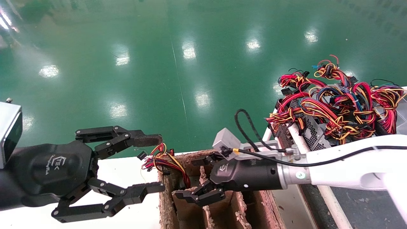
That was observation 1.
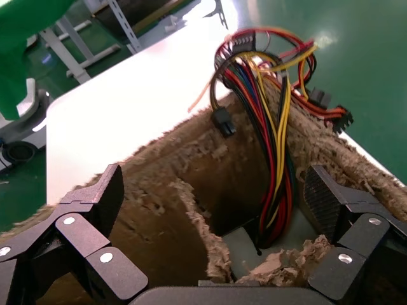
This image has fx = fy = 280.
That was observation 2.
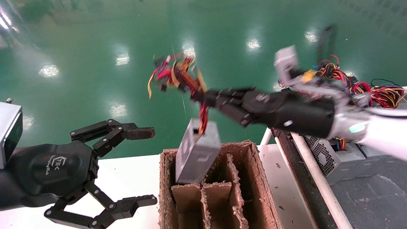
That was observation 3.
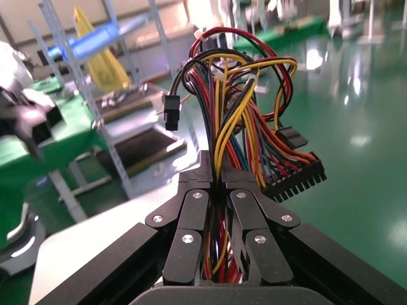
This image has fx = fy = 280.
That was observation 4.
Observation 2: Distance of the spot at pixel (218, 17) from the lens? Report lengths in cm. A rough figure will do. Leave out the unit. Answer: 155
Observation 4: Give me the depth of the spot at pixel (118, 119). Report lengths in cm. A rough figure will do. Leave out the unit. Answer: 171
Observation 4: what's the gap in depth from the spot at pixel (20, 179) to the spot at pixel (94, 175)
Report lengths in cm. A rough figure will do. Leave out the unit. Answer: 169
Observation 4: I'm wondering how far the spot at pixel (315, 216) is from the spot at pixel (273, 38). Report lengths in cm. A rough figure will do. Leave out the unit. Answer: 256
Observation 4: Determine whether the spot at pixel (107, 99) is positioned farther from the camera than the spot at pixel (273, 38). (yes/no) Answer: no
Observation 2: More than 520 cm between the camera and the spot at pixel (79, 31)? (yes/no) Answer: no
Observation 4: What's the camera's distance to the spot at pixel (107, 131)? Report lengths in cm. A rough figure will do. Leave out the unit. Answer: 156
